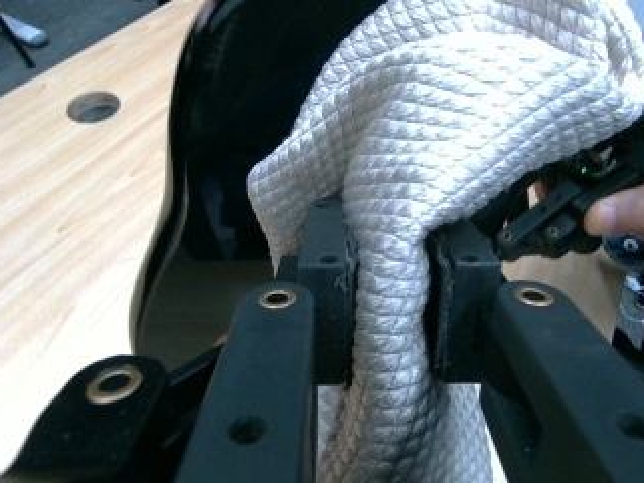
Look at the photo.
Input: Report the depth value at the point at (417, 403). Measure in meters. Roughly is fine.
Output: 0.08 meters
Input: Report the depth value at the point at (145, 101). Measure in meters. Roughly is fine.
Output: 0.46 meters
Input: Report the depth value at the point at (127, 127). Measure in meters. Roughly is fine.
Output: 0.43 meters
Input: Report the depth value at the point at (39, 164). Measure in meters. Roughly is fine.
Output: 0.40 meters
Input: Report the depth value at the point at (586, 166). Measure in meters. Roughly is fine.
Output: 0.21 meters
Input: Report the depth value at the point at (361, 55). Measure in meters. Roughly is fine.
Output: 0.10 meters
